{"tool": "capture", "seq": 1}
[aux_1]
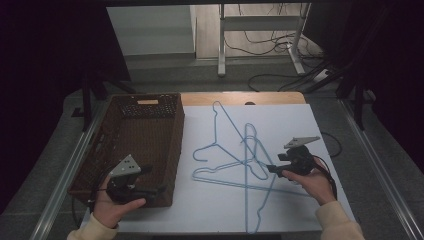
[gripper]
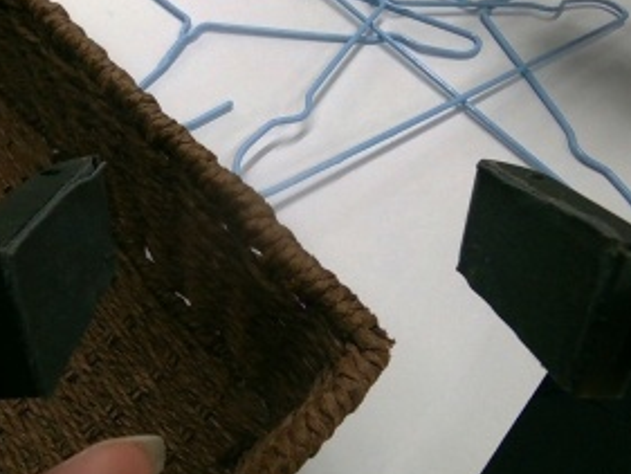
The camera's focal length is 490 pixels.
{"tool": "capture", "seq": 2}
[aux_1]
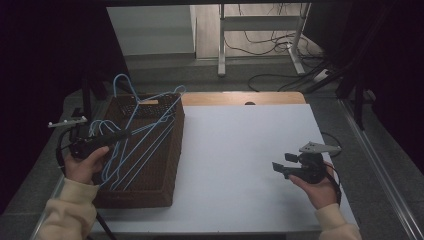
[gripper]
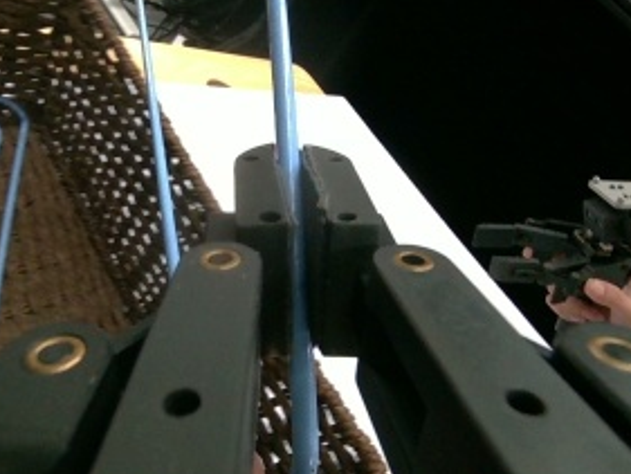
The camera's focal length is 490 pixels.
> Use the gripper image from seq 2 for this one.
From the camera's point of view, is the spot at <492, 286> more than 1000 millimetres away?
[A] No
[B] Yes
A
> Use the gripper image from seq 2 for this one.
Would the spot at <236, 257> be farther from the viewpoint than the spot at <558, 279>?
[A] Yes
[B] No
B
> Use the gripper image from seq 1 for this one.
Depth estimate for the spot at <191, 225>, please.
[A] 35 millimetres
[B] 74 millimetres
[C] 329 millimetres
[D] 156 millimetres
D
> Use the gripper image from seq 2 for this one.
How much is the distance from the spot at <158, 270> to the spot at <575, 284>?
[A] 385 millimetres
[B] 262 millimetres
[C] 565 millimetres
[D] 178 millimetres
A
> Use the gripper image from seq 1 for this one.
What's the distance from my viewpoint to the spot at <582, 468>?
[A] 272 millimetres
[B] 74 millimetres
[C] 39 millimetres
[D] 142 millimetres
A
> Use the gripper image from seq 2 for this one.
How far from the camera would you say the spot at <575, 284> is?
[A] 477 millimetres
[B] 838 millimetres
A
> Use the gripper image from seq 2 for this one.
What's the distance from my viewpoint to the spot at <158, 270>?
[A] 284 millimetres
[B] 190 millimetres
A
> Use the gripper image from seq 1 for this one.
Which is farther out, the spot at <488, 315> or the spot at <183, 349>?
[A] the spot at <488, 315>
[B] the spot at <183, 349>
A
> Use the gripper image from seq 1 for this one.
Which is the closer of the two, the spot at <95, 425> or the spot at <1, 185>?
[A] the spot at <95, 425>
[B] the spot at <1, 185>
A
